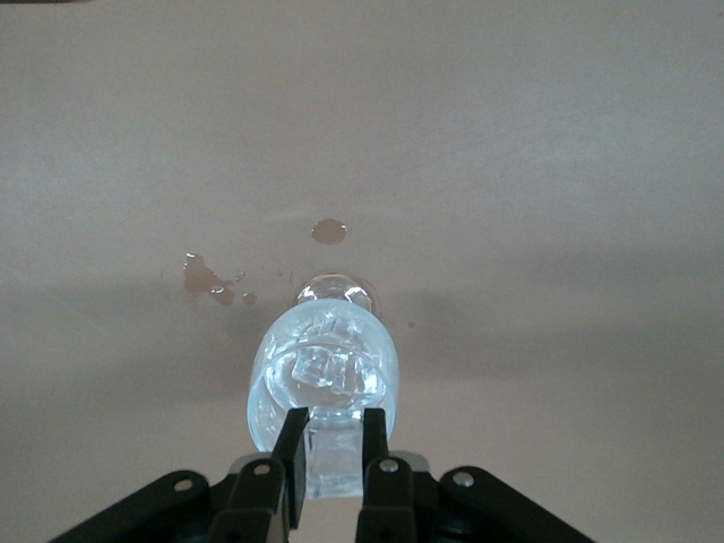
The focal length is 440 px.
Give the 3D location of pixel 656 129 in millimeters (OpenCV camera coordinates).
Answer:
(250, -123, 371)

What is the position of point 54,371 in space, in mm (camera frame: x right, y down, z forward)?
(-274, 87, 383)

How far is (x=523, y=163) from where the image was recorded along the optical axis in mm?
371

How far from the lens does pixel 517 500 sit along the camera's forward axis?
0.100 meters

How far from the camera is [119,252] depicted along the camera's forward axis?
372 millimetres

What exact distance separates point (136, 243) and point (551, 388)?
389 millimetres

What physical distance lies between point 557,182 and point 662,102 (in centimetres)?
11.0

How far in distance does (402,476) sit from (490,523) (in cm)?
2.5

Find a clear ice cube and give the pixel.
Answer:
[336,459]

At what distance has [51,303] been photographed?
376 millimetres

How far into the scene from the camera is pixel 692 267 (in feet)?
1.268

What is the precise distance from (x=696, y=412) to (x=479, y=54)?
1.246 feet

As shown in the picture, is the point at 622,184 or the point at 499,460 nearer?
the point at 622,184

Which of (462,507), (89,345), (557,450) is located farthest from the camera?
(557,450)

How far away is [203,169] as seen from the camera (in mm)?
365

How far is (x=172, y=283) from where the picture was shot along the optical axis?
1.234 ft

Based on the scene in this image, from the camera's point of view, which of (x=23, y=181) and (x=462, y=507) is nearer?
(x=462, y=507)

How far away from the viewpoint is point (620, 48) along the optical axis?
361mm
